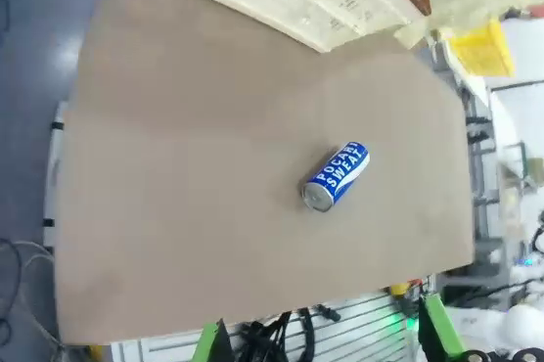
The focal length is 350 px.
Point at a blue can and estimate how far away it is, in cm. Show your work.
Location: (329, 184)
Edge pixels: (325, 165), (348, 188)
Apparent size = √((348 - 325)² + (188 - 165)²) = 33 px
True size ≈ 4.7 cm
Depth = focal length × true size / apparent size = 350 × 4.7 / 33 = 49.8 cm
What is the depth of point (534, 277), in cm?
207.4
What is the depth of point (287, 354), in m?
0.637
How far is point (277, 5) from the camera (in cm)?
42.7
